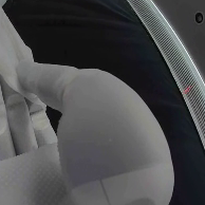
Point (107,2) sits 1351 mm from the camera.
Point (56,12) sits 910 mm from the camera.
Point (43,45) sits 746 mm from the camera.
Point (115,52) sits 1069 mm from the camera.
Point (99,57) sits 955 mm from the camera.
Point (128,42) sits 1220 mm from the camera.
